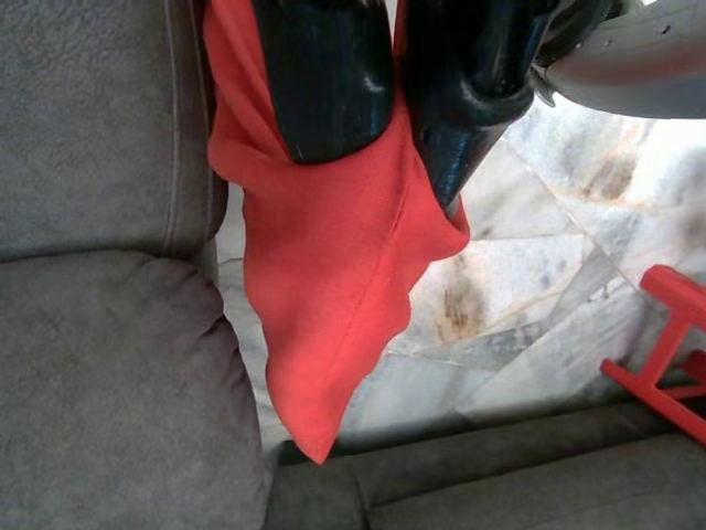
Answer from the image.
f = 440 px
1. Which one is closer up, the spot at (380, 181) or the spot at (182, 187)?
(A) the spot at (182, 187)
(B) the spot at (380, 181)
B
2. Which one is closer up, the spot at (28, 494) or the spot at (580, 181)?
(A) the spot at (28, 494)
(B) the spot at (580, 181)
A
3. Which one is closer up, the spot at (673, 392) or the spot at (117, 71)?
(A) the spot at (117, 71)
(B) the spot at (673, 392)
A
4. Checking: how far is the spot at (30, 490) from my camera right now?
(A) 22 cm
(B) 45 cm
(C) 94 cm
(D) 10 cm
A
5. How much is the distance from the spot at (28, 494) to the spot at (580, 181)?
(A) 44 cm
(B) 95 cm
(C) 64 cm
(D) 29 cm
B
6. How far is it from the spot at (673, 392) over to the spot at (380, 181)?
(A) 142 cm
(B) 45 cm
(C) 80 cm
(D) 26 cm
A
